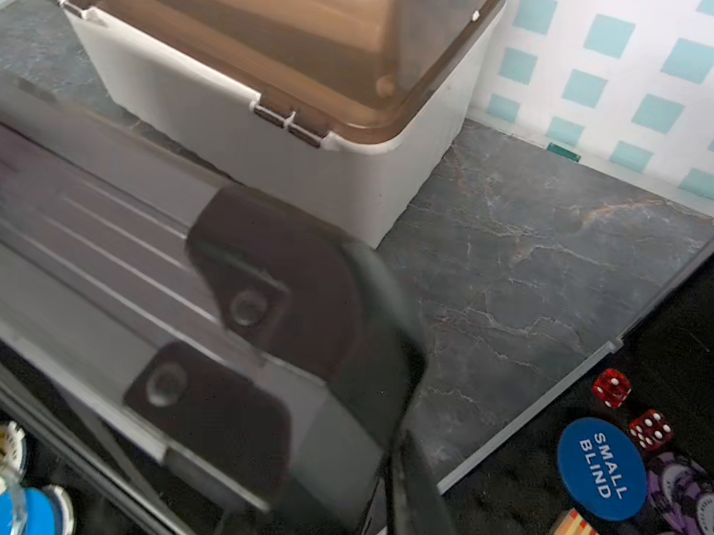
Prompt: Planning a pinch grasp on the blue disc at pixel (598, 458): how wide is it?
Response: 4.8 cm

Prompt: What's the camera's distance to the blue disc at pixel (598, 458)?
Response: 27.7 cm

